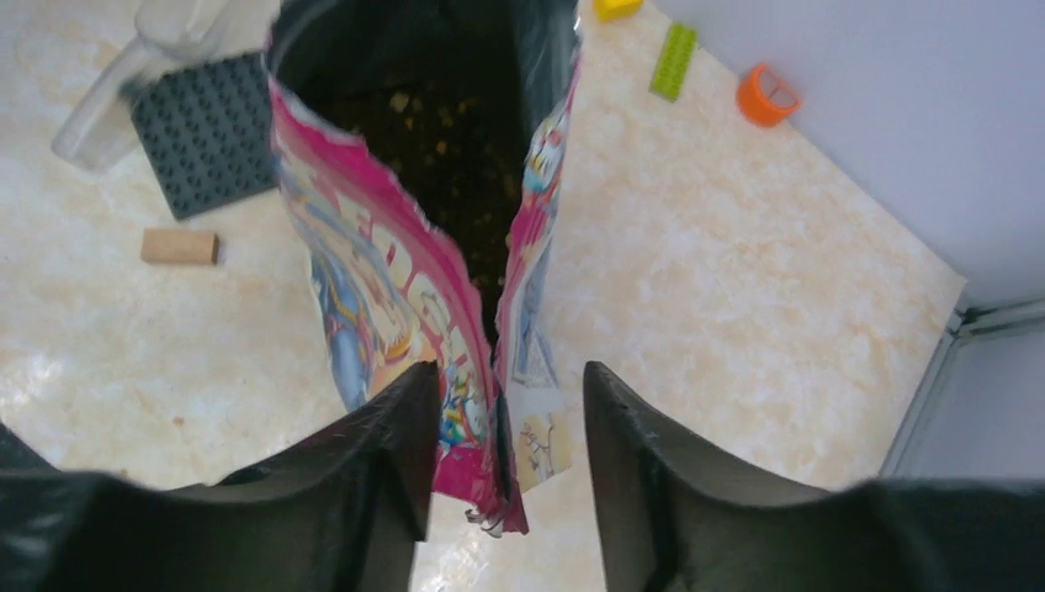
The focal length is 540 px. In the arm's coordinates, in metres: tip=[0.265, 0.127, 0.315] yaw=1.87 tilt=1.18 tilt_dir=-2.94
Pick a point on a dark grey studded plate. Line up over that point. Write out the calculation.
Dark grey studded plate: pixel (201, 116)
Going straight down, the gripper lands at: (427, 434)
Offset right in the image ~ -0.204 m
Offset up in the image ~ 0.257 m
Image right, in the arm's axes = (cos(yaw), sin(yaw)) = (cos(1.87), sin(1.87)) = (-0.295, 0.956)
Image up, in the arm's axes = (-sin(yaw), cos(yaw)) = (-0.956, -0.295)
Move = offset right * image right + offset up * image up = -0.204 * (-0.295, 0.956) + 0.257 * (-0.956, -0.295) = (-0.186, -0.271) m
Goal = tip + move = (0.265, 0.127) + (-0.186, -0.271) = (0.079, -0.144) m
Distance to move = sqrt((-0.186)**2 + (-0.271)**2) = 0.329 m
Lined up already (within 0.02 m)? 0.329 >= 0.02, so no
